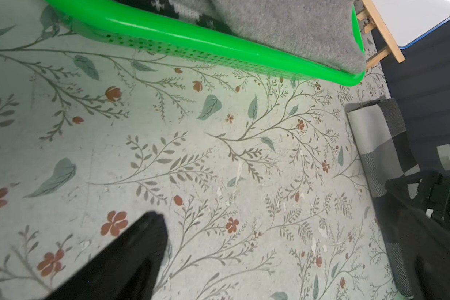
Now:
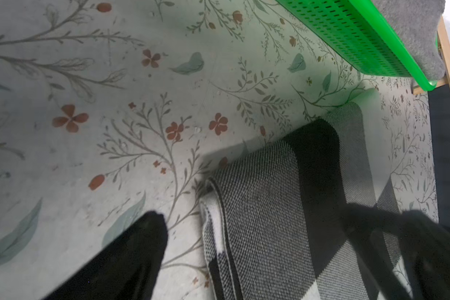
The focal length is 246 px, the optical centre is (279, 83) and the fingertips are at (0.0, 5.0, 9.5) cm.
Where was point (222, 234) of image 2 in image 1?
out of view
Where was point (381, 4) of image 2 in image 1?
[270, 27]
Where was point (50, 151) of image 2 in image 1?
out of view
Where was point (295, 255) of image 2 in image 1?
out of view
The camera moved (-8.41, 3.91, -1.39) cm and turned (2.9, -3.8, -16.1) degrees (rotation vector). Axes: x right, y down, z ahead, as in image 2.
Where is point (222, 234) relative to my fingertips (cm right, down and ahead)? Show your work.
In image 1: out of view, so can't triangulate
Estimated depth ≈ 16.6 cm
Right of the camera ≈ -3.9 cm
Down from the camera ≈ 9.5 cm
Offset = (right, down, depth) - fingertips = (-3.9, 9.5, 16.6) - (0.0, 5.0, 9.5) = (-3.9, 4.5, 7.1) cm
Would closing now pinch that exact spot? no
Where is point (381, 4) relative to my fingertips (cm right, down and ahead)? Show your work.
In image 1: (270, 27)
Lens distortion: small
With the camera's turn undone = (270, 27) rotated by (-2.9, 3.8, 16.1) degrees = (300, 42)
Parallax in x = 300 - 381 = -81 px
Pixels from centre = 300 - 279 = 21 px
Depth = (focal length · move right - pixels from centre · move ahead) / parallax = (246 · (-8.41) - 21 · (-1.39)) / (-81) = (-2068.86 - (-29.19)) / (-81) = -2039.67 / (-81) = 25.2 cm
Right of the camera ≈ 10.5 cm
Down from the camera ≈ -7.5 cm
Offset = (right, down, depth) - fingertips = (10.5, -7.5, 25.2) - (0.0, 5.0, 9.5) = (10.5, -12.5, 15.7) cm
Would closing now pinch that exact spot? no
